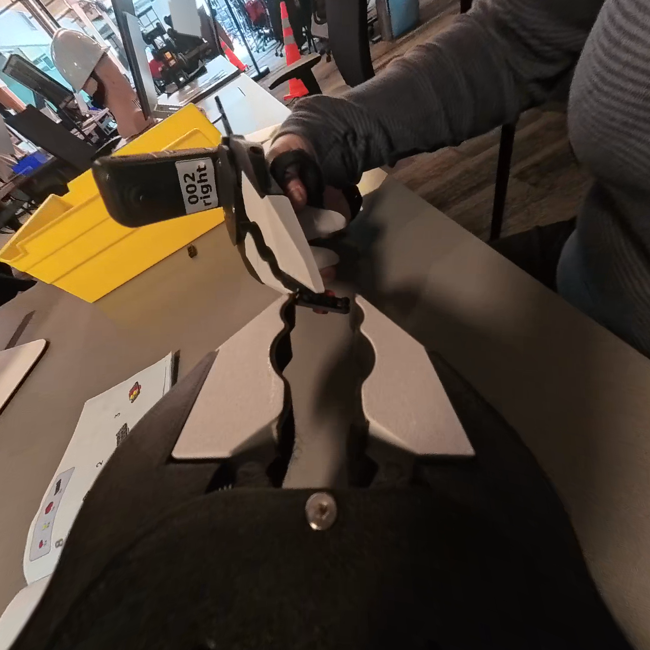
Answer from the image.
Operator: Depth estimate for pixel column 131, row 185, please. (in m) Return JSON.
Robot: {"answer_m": 0.19}
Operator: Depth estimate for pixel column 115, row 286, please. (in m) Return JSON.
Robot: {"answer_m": 0.39}
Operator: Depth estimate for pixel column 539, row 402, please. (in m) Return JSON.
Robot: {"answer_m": 0.13}
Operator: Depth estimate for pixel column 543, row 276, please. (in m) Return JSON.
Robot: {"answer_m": 0.31}
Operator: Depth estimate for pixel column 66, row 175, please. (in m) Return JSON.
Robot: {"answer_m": 3.08}
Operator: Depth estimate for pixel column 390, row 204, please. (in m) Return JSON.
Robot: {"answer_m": 0.26}
